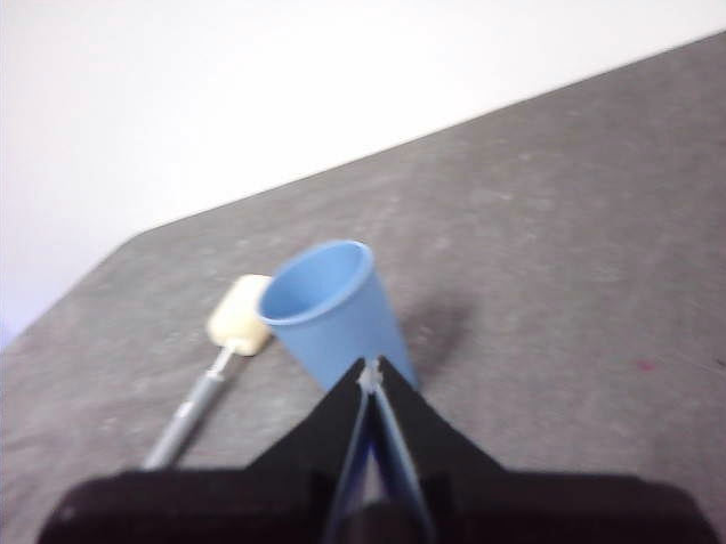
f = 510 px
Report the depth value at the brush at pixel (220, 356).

roughly 0.483 meters

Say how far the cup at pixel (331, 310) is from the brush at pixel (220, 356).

roughly 0.231 meters

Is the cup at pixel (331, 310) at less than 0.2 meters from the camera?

no

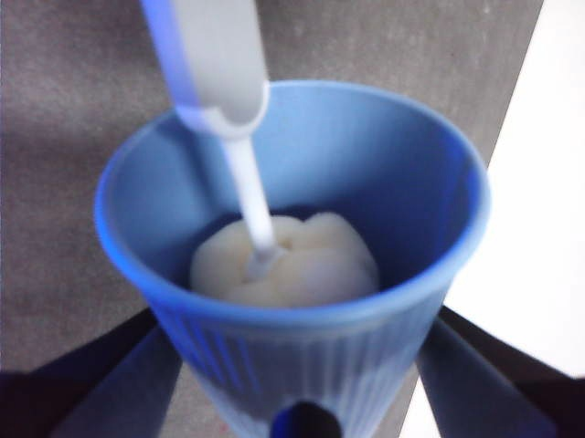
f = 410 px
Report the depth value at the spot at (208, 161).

roughly 0.110 meters

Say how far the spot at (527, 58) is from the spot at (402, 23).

roughly 0.288 meters

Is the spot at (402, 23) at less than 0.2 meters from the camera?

no

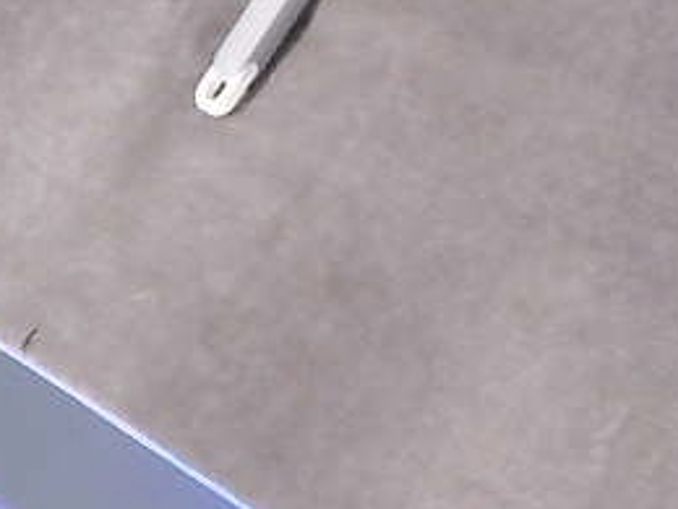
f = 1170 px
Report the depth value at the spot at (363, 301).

roughly 0.394 meters

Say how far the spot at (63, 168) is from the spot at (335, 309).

roughly 0.144 meters

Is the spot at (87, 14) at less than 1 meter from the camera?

yes

